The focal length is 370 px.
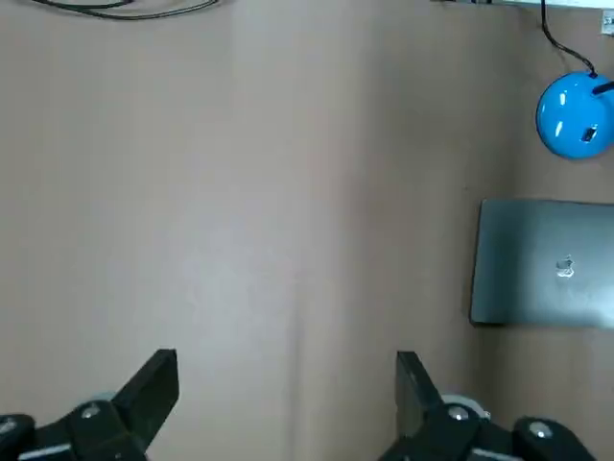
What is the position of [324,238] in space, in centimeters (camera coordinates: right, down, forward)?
(2.7, 0.5, 62.6)

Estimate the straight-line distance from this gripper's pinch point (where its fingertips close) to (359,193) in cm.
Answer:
49.0

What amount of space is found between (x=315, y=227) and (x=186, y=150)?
0.808ft

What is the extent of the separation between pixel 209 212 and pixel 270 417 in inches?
14.58

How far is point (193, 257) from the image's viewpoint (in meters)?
0.62

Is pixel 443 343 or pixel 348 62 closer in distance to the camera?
pixel 348 62

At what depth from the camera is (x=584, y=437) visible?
0.67 meters

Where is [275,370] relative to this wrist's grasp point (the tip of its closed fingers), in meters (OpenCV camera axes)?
(-0.048, 0.182, 0.486)

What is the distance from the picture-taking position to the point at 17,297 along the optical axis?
622 mm

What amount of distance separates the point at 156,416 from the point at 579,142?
0.72 m

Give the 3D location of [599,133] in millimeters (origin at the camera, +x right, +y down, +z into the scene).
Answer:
(471, -165, 599)

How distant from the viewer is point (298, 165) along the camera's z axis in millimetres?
616

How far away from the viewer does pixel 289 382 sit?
645mm

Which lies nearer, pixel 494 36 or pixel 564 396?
pixel 494 36

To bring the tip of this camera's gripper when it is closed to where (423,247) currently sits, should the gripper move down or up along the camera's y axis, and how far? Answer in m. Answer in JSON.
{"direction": "up", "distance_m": 0.031}

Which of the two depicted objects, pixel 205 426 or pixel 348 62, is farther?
pixel 205 426

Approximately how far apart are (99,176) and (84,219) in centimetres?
7.6

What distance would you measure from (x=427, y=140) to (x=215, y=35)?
386 millimetres

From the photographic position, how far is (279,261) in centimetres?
62.7

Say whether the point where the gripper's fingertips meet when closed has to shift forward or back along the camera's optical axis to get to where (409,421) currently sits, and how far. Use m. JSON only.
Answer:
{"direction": "back", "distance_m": 0.037}

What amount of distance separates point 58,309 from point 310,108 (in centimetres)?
54.3

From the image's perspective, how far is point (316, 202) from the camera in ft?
2.04

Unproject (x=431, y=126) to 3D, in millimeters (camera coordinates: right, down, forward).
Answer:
(204, -182, 617)

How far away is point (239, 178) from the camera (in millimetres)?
615

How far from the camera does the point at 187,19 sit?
1.950 ft
